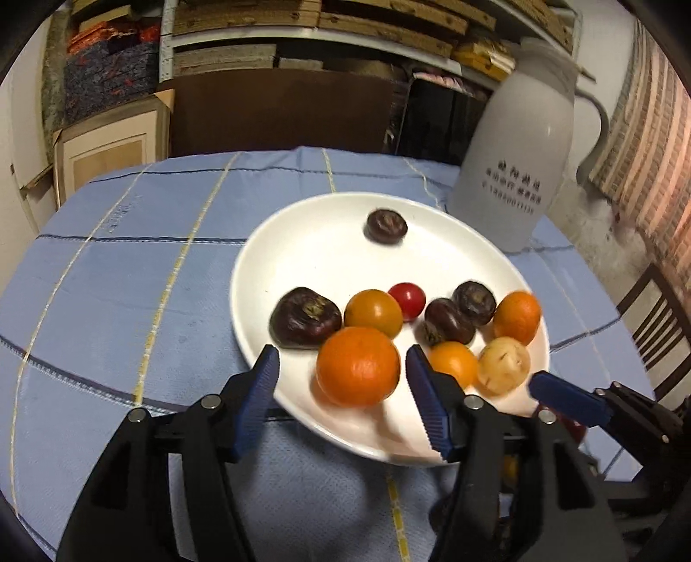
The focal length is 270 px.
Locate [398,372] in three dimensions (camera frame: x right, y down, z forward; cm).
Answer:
(3.1, 4.7, 13.5)

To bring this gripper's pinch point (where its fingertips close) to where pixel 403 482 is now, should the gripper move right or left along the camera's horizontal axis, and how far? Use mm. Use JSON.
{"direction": "right", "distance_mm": 37}

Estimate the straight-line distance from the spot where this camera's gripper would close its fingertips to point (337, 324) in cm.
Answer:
3.7

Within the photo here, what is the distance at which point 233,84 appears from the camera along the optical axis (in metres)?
0.679

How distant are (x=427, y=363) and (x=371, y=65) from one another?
1.129 m

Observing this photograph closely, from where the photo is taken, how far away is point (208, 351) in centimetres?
16.2

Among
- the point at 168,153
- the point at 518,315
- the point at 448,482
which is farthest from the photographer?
the point at 168,153

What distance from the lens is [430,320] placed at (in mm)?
170

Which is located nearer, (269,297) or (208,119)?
(269,297)

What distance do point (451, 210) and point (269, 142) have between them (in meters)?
0.783

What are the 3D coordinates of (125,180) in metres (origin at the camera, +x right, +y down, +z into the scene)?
(-0.356, -0.170, 0.304)

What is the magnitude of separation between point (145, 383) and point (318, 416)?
121 millimetres

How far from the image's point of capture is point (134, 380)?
132 mm

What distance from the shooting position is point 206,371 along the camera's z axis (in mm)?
152

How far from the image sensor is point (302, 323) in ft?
0.514

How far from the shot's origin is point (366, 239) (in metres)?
0.262

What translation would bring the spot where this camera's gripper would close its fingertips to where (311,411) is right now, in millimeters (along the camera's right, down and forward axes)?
(-15, 29, -8)

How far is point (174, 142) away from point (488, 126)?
3.284 feet

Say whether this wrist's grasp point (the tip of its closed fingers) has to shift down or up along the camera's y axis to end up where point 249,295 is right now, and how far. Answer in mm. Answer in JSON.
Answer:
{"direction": "up", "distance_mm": 28}

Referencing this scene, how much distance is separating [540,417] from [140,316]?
0.821 feet

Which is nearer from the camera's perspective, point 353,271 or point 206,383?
point 206,383

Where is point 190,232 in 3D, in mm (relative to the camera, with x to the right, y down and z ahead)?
(-158, -54, 243)

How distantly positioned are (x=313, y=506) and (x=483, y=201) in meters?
0.354

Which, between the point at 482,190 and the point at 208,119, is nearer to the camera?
the point at 482,190

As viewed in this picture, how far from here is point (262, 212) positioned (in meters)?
0.283

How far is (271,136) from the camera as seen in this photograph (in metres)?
0.847

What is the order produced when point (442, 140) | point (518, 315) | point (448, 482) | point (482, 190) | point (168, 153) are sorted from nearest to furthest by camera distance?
point (448, 482)
point (518, 315)
point (482, 190)
point (168, 153)
point (442, 140)
